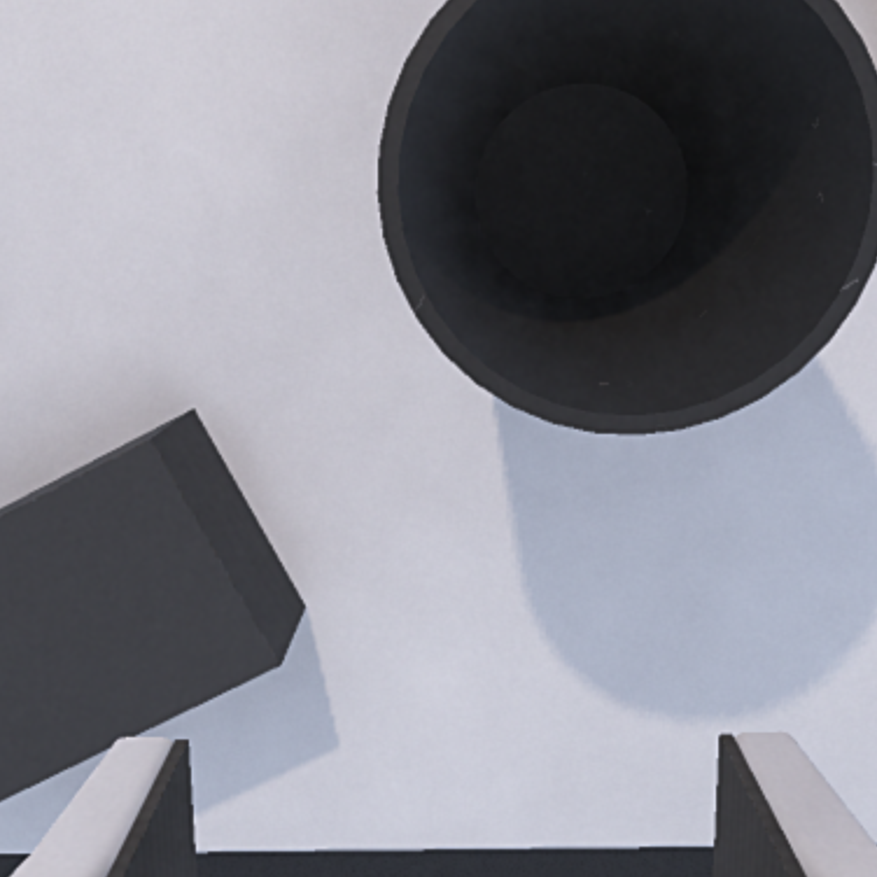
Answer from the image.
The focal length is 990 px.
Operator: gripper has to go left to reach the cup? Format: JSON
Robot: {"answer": false}
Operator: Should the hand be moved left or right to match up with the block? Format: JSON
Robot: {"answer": "left"}
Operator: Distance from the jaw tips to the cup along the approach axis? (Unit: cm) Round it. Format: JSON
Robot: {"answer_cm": 10}
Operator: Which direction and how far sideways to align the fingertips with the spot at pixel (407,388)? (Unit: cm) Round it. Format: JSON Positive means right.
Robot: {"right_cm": -1}
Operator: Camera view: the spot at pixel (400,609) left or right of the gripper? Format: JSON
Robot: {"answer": "left"}
